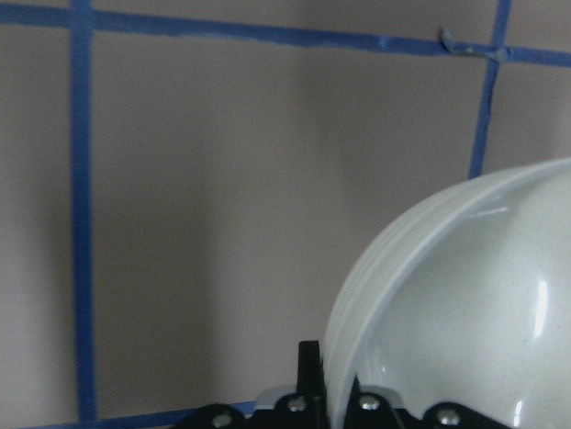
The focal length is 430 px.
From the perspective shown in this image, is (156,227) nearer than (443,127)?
Yes

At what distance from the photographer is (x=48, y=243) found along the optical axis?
23.2 centimetres

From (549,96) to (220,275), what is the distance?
0.807 ft

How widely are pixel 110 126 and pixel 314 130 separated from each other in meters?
0.113

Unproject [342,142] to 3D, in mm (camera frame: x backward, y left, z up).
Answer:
(-257, -35, 43)

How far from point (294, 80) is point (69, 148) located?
0.127 meters

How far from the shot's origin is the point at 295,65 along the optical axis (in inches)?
9.49

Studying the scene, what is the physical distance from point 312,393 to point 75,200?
173 mm

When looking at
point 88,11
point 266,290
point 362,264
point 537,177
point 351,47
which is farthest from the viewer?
point 266,290

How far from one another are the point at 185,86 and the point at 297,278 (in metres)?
0.132

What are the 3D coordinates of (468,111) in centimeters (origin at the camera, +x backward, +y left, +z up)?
(-27.2, -11.7, 6.6)

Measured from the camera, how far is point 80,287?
241 mm

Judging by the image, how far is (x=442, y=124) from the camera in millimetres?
270

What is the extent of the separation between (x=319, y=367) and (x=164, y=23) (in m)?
0.186

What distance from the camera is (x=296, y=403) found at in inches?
4.42

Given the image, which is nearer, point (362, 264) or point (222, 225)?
point (362, 264)

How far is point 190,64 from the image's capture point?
0.751 feet

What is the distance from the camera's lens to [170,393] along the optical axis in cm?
26.7

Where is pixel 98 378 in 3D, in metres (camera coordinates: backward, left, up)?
(-0.254, 0.111, -0.098)

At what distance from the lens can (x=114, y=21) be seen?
216mm

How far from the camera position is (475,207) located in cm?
14.1

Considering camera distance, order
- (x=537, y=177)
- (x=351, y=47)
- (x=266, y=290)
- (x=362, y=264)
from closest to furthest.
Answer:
(x=537, y=177) < (x=362, y=264) < (x=351, y=47) < (x=266, y=290)
